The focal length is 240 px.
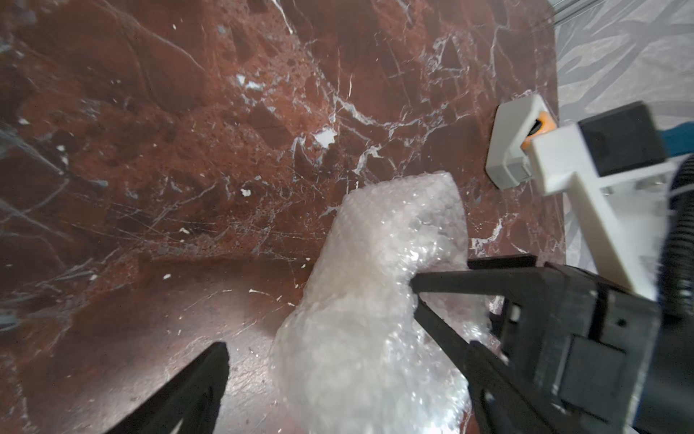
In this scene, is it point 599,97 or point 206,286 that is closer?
point 206,286

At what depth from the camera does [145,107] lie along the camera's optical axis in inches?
5.43

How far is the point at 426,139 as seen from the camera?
27.2 centimetres

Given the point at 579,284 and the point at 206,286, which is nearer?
the point at 579,284

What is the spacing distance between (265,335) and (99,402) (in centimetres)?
8.3

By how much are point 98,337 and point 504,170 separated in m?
0.410

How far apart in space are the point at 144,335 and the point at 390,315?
13.4cm

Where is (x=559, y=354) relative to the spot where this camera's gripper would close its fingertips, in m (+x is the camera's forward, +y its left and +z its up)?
(0.001, -0.085, -0.001)

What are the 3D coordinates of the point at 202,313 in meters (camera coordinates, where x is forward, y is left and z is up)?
(0.148, 0.087, -0.056)

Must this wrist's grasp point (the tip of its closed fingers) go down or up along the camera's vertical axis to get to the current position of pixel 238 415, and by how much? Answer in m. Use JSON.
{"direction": "down", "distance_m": 0.071}

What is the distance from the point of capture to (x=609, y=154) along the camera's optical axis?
0.117 metres

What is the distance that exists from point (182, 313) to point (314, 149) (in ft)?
0.446

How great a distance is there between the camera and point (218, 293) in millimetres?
153

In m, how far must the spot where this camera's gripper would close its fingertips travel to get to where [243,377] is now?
0.104

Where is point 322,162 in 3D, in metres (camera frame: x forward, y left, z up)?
(0.198, 0.018, 0.040)

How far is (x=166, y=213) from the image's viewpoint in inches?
5.54

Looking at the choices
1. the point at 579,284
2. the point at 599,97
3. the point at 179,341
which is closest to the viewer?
the point at 579,284

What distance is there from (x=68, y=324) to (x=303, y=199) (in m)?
0.139

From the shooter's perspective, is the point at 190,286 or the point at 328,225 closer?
the point at 190,286

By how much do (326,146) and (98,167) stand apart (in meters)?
0.139

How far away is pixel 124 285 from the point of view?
0.129 meters

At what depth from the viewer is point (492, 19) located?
369 millimetres

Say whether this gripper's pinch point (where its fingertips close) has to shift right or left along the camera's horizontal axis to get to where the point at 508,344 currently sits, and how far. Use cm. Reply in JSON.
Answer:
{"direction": "right", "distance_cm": 7.5}

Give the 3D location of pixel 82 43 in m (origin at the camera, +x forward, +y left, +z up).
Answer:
(0.125, 0.135, 0.083)

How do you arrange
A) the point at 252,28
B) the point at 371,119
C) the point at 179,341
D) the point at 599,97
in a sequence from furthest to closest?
the point at 599,97 → the point at 371,119 → the point at 252,28 → the point at 179,341

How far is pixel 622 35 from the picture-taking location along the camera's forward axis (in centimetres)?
49.0

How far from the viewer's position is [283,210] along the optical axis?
179 mm
